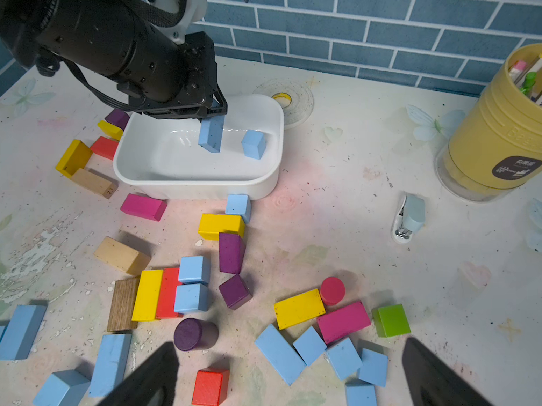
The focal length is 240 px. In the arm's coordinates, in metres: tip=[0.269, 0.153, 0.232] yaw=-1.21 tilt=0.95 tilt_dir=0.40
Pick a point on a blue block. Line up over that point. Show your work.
Blue block: pixel (272, 344)
Where the gripper would land: (295, 350)
Error right in the image ≈ -0.028 m
Error up in the image ≈ 0.005 m
Image right, in the arm's axes = (cos(yaw), sin(yaw)) = (cos(-1.21), sin(-1.21)) = (0.353, -0.936)
Image up, in the arm's axes = (-sin(yaw), cos(yaw)) = (0.936, 0.353)
Move = error right · image right + error up · image up = -0.028 · (0.353, -0.936) + 0.005 · (0.936, 0.353) = (-0.005, 0.028) m
New position = tip + move = (0.269, 0.153) + (-0.005, 0.028) = (0.264, 0.181) m
Length of the move = √((-0.005)² + 0.028²) = 0.028 m
Lined up before the move (within 0.02 m)? 0.028 ≥ 0.02, so no
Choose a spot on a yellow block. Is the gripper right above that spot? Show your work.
Yellow block: pixel (300, 308)
Where the gripper would land: (295, 350)
Error right in the image ≈ 0.007 m
Error up in the image ≈ 0.043 m
Image right, in the arm's axes = (cos(yaw), sin(yaw)) = (cos(-1.21), sin(-1.21)) = (0.353, -0.936)
Image up, in the arm's axes = (-sin(yaw), cos(yaw)) = (0.936, 0.353)
Move = error right · image right + error up · image up = 0.007 · (0.353, -0.936) + 0.043 · (0.936, 0.353) = (0.043, 0.009) m
New position = tip + move = (0.269, 0.153) + (0.043, 0.009) = (0.312, 0.162) m
Length of the move = √(0.043² + 0.009²) = 0.044 m
Lined up (within 0.02 m)? 0.044 ≥ 0.02, so no
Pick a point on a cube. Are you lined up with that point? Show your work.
Cube: pixel (391, 322)
Where the gripper would land: (295, 350)
Error right in the image ≈ 0.111 m
Error up in the image ≈ 0.027 m
Image right, in the arm's axes = (cos(yaw), sin(yaw)) = (cos(-1.21), sin(-1.21)) = (0.353, -0.936)
Image up, in the arm's axes = (-sin(yaw), cos(yaw)) = (0.936, 0.353)
Move = error right · image right + error up · image up = 0.111 · (0.353, -0.936) + 0.027 · (0.936, 0.353) = (0.064, -0.094) m
New position = tip + move = (0.269, 0.153) + (0.064, -0.094) = (0.333, 0.059) m
Length of the move = √(0.064² + (-0.094)²) = 0.114 m
Lined up (within 0.02 m)? 0.114 ≥ 0.02, so no
